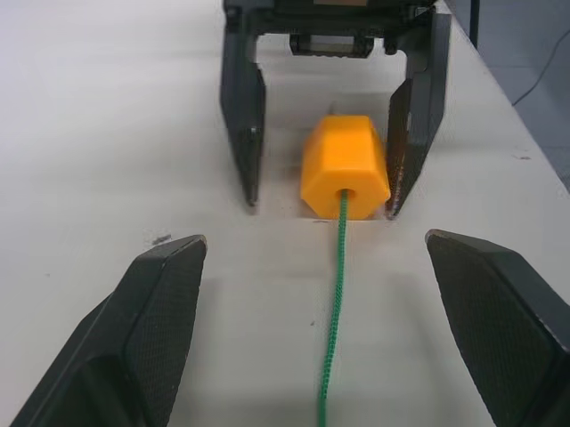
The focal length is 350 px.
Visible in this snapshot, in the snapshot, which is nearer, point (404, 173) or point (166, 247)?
point (166, 247)

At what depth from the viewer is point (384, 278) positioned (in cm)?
12.0

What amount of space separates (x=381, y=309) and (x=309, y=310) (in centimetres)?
2.3

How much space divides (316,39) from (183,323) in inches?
4.86

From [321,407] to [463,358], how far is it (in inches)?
1.62

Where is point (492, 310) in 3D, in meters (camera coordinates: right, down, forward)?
(0.042, 0.020, 0.070)

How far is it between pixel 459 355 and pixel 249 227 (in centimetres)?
8.1

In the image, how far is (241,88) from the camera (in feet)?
0.435

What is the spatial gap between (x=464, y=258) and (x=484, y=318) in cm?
1.5

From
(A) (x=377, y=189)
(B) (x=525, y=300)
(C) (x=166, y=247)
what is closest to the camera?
(B) (x=525, y=300)

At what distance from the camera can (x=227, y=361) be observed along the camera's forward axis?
4.15 inches

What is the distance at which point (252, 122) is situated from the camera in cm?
13.3

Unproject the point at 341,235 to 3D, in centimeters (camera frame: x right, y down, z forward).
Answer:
(2.0, 0.8, 12.8)

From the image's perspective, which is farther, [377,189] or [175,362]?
[377,189]

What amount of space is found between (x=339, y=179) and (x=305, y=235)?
26mm

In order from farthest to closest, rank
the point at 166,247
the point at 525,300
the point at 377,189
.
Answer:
the point at 377,189, the point at 166,247, the point at 525,300

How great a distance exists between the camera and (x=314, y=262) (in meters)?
0.126

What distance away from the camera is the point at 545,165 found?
0.493 feet

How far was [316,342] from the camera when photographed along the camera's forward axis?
109 mm

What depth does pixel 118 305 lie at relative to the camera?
0.207 ft

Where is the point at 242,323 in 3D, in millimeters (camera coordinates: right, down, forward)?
(-14, 36, 113)

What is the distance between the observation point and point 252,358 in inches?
4.18
